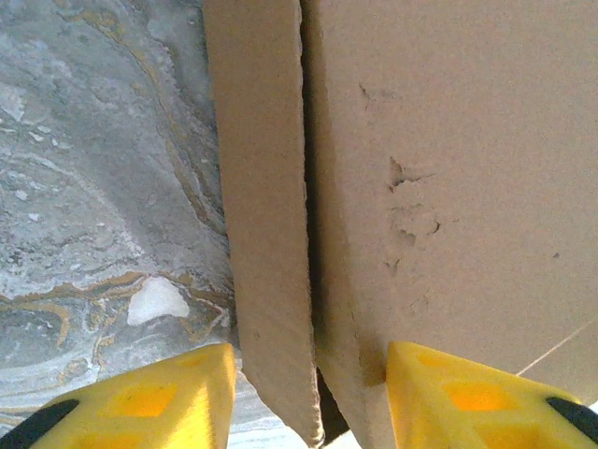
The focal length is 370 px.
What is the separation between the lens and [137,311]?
0.129m

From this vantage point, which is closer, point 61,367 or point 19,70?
point 19,70

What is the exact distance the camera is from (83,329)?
4.76 inches

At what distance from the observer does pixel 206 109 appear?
12.7 centimetres

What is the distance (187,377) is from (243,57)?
0.266ft

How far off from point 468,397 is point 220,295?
0.100 m

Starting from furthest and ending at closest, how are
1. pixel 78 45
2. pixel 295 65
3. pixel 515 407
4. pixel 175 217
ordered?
pixel 175 217 > pixel 78 45 > pixel 295 65 > pixel 515 407

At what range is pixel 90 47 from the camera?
10.5 cm

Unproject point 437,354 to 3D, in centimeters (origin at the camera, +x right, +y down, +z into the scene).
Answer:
(2.9, 2.8, 8.0)

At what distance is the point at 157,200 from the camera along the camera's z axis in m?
0.125

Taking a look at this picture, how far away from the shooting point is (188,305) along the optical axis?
0.139 metres

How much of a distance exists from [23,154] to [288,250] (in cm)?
7.9

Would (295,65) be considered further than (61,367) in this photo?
No

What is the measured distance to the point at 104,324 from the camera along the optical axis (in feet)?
0.407

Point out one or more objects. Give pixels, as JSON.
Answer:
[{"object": "box", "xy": [448, 187]}]

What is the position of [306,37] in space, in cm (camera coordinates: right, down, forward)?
(0.1, -4.3, 8.3)

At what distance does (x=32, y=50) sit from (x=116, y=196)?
45mm

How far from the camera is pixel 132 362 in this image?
0.435 ft
